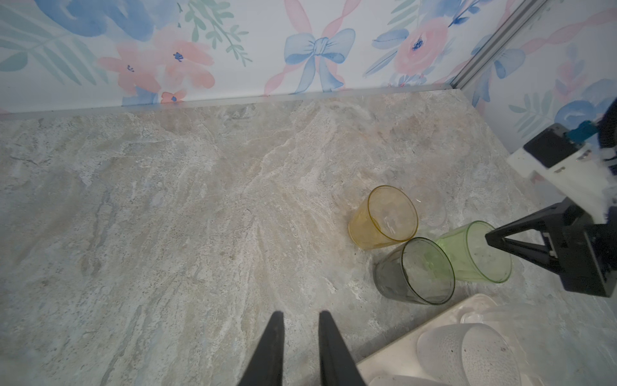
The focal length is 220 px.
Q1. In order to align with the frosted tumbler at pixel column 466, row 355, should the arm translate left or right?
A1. right

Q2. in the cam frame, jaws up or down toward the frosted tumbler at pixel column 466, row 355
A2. down

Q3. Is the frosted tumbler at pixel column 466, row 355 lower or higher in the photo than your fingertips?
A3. lower

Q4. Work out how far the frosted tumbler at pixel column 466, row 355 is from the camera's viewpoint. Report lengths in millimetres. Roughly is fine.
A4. 225

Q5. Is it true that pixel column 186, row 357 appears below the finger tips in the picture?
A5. yes

